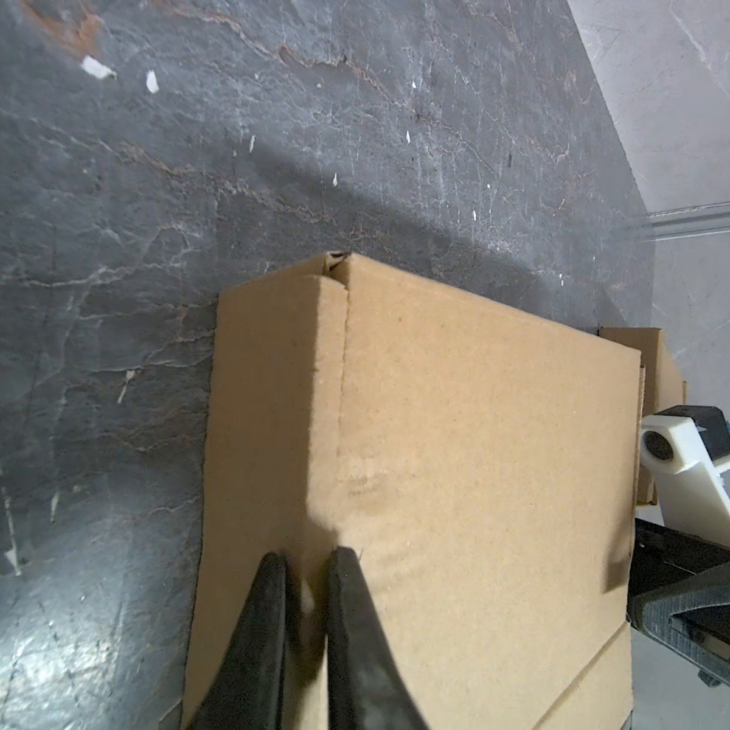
> I want to point straight at the box seen at x=424, y=424. In my camera view, up or down? Tell me briefly.
Up from the camera's view.
> How far to go forward till I'm level with the box seen at x=424, y=424? Tell me briefly.
Approx. 3.9 cm.
> How far do I need to slide sideways to line up with the box seen at x=424, y=424? Tell me briefly.
Something like 3.6 cm to the right.
